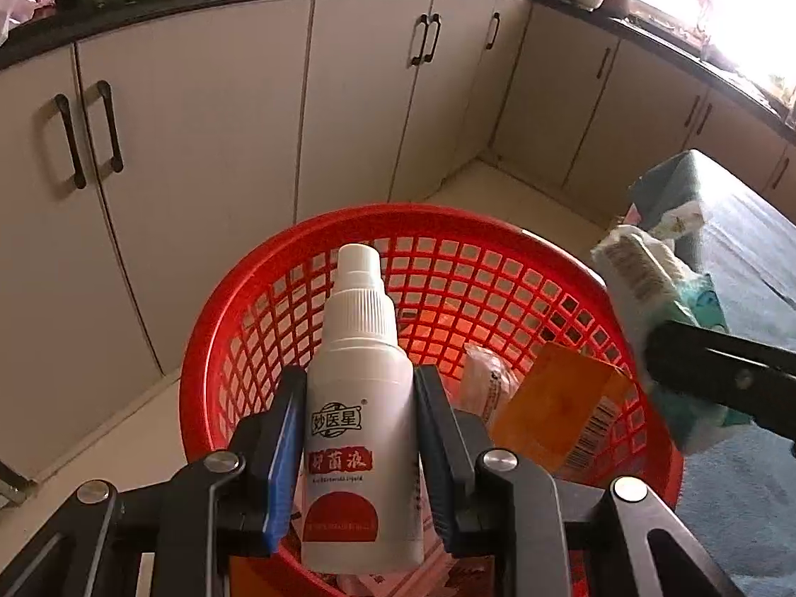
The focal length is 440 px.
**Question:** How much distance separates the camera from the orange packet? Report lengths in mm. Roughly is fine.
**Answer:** 177 millimetres

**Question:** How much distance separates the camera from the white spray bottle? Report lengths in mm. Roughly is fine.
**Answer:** 96 millimetres

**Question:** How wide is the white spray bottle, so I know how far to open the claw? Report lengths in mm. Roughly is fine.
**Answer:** 27 millimetres

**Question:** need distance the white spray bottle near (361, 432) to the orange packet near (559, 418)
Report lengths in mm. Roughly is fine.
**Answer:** 126 millimetres

